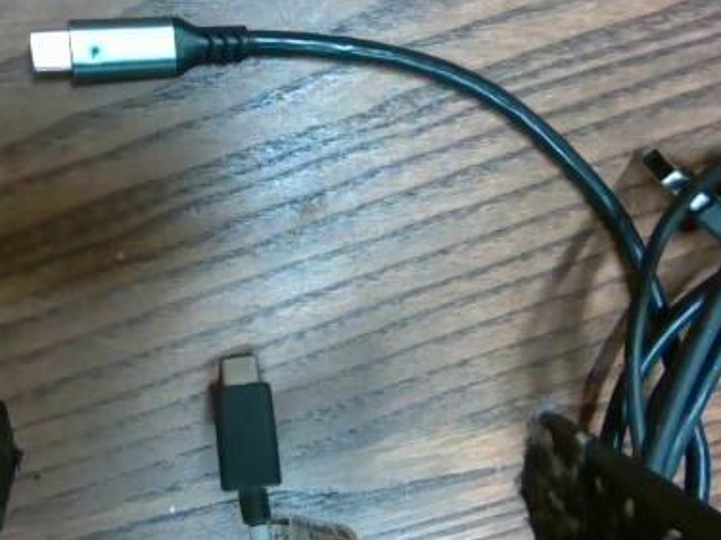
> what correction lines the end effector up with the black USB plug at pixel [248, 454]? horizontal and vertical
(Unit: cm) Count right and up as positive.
[-0.5, -2.9]
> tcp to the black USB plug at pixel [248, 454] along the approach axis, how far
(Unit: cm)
2.4
